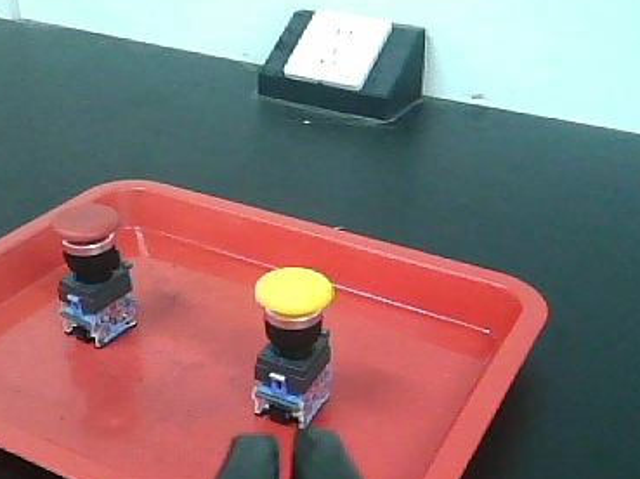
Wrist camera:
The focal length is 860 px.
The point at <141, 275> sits 22.4 in from the camera.
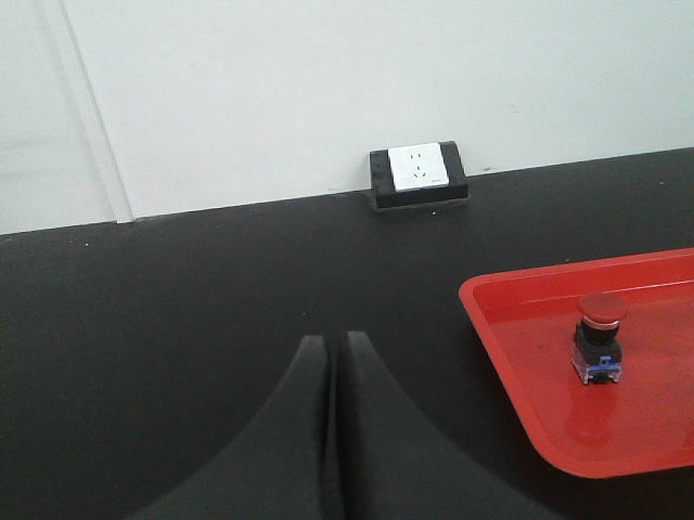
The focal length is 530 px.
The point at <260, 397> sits 19.9 in from the camera.
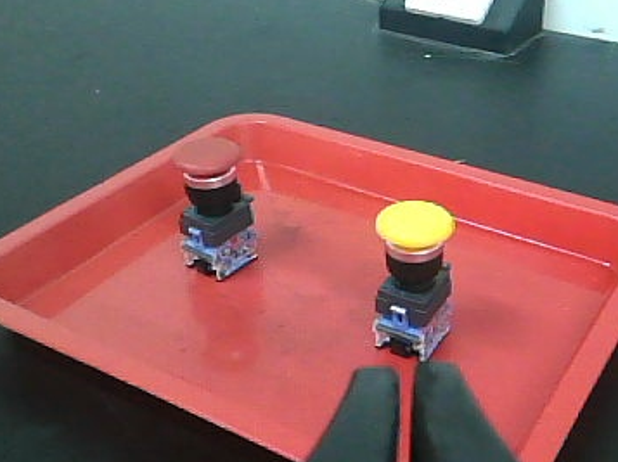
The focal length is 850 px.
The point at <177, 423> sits 16.6 in from the camera.
